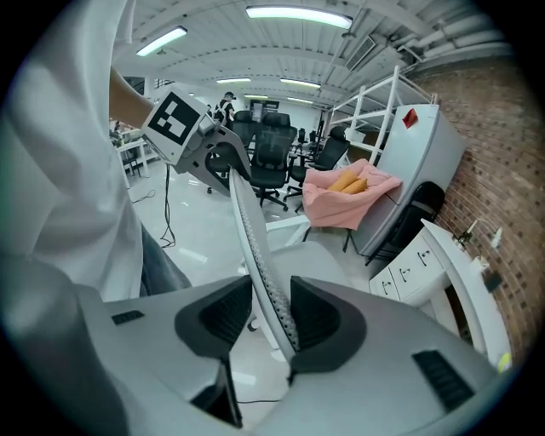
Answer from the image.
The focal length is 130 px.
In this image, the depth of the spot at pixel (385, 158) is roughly 98.5 centimeters.
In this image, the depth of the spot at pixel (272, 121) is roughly 136.7 centimeters.
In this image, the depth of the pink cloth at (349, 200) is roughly 91.0 centimeters.
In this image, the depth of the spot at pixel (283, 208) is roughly 174.7 centimeters.
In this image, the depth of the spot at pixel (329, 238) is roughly 141.8 centimeters.
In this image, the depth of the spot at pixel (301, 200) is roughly 195.6 centimeters.
